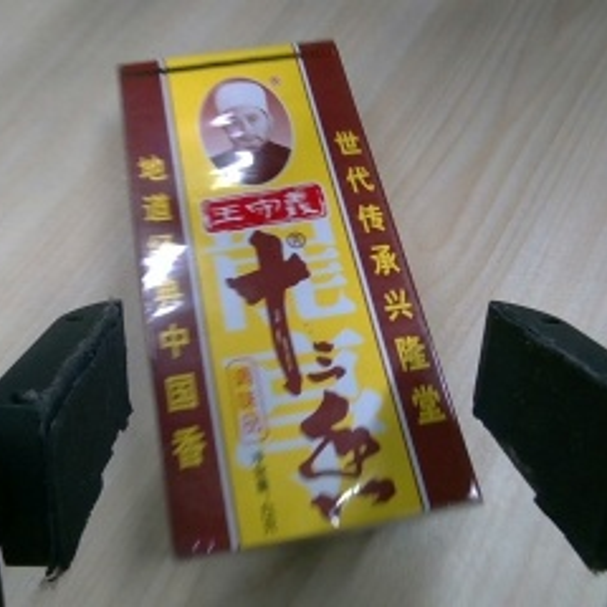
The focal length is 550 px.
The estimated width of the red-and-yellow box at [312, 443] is 5.7 centimeters.
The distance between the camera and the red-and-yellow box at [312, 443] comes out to 10.5 centimeters.
